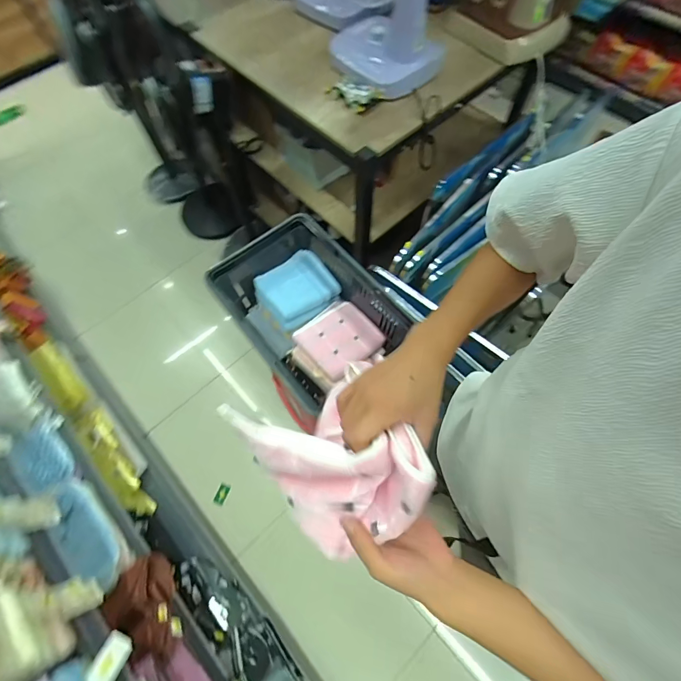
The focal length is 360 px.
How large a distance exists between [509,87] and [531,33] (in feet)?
5.05

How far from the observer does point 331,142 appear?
0.94 metres

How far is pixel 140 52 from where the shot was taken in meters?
0.95

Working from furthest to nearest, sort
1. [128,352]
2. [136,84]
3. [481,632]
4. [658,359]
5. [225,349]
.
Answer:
[225,349] > [128,352] > [136,84] > [481,632] > [658,359]

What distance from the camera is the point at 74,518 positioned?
36.60 inches

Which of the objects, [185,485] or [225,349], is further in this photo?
[225,349]

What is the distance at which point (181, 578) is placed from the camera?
1.16 meters

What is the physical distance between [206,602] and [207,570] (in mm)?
87

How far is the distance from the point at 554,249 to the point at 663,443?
0.19 meters

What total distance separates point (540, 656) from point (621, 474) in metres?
0.22

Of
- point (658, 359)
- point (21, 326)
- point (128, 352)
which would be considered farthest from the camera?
point (128, 352)

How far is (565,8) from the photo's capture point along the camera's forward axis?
105.9 centimetres

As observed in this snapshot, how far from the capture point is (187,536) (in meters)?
1.33

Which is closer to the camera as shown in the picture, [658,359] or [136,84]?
[658,359]

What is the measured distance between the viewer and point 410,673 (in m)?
1.44

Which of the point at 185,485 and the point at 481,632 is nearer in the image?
the point at 481,632

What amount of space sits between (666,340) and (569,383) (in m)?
0.08

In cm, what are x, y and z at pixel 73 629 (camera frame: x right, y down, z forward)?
(-46.7, 50.5, 63.2)

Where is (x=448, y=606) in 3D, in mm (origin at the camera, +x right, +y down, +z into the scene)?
(103, 255, 347)

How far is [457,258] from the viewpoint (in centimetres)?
102.5

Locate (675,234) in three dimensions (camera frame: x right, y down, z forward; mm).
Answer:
(189, -60, 205)

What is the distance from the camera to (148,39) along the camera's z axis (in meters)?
0.91

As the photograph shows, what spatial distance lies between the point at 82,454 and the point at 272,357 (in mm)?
642
